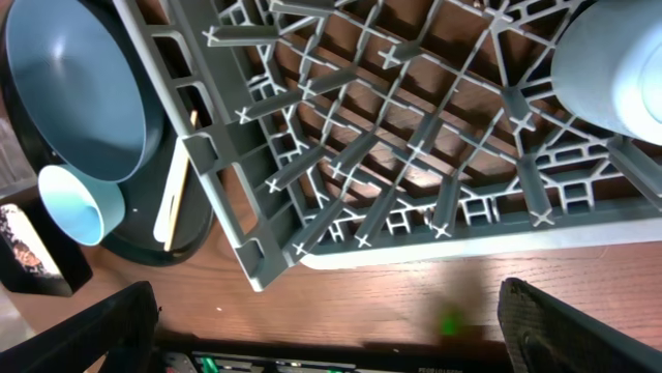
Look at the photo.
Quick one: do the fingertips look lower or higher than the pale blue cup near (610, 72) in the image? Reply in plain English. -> In the image, the fingertips appear lower than the pale blue cup near (610, 72).
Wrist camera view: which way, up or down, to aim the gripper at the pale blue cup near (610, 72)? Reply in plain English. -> Go up.
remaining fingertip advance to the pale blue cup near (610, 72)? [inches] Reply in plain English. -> Something like 3.0 inches.
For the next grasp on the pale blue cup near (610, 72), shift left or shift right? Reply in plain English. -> Should be right.
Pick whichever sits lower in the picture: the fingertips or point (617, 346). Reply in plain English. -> Point (617, 346) is lower in the picture.
